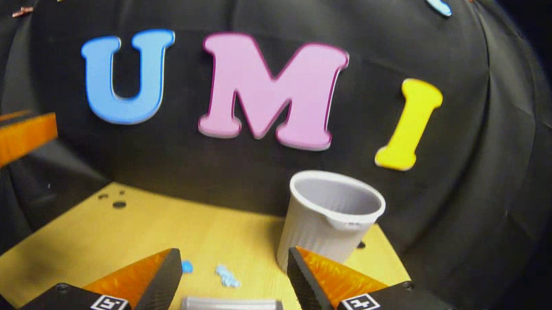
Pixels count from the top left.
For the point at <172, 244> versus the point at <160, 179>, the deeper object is the point at <160, 179>.
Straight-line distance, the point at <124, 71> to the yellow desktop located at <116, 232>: 52.7 cm.
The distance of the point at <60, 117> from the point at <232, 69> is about 66.3 cm.
